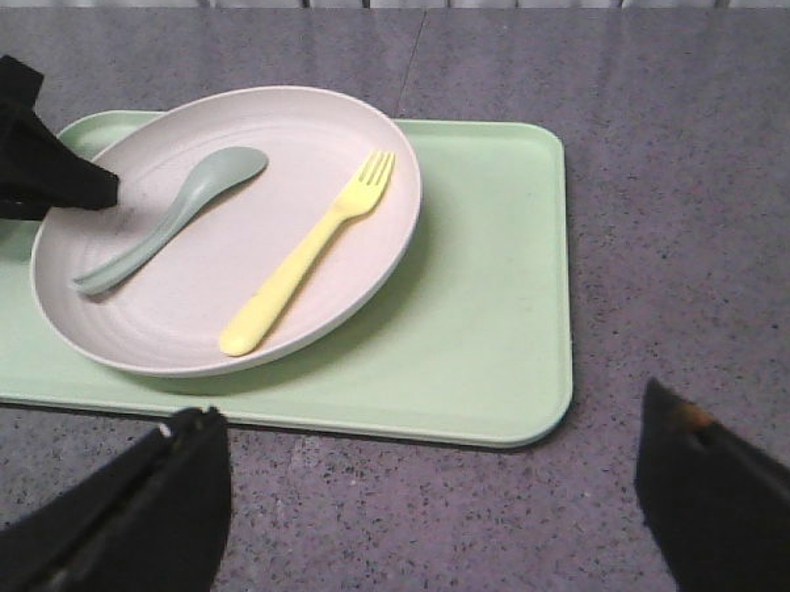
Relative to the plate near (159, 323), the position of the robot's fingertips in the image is lower.
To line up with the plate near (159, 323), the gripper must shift left.
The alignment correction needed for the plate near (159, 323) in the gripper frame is 15cm left and 8cm down.
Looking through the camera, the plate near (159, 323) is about 36cm away.
